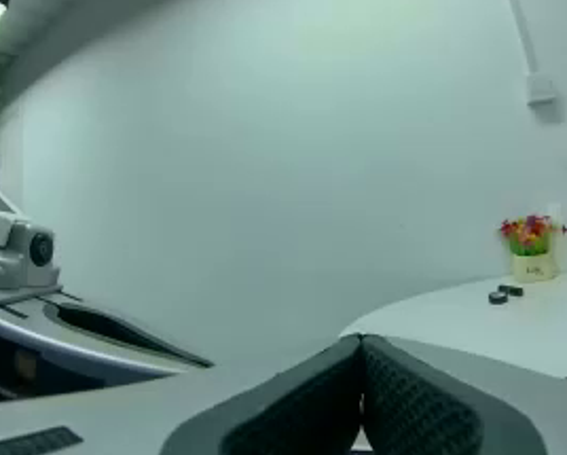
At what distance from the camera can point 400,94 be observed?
93.3 centimetres

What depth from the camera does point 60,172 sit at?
1.81 m

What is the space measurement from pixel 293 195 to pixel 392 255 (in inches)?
15.91

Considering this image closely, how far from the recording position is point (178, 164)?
1.36 meters

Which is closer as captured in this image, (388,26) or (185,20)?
(388,26)

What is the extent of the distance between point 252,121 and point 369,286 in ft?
2.41

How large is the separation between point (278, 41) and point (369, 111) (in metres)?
0.46

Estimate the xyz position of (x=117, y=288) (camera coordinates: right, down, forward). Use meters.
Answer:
(-0.859, 0.322, 1.641)

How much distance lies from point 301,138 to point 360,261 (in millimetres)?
475

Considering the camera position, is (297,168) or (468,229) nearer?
(468,229)

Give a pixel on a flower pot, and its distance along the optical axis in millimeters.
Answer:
(532,244), 724 millimeters

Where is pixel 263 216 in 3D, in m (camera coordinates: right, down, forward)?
(-0.075, -0.038, 1.204)

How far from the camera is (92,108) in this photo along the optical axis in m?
1.63

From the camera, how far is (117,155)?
5.069 feet

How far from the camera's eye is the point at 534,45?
71.5 centimetres

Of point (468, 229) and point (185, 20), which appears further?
point (185, 20)

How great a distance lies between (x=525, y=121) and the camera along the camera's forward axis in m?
0.77

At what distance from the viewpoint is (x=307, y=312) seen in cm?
116.9
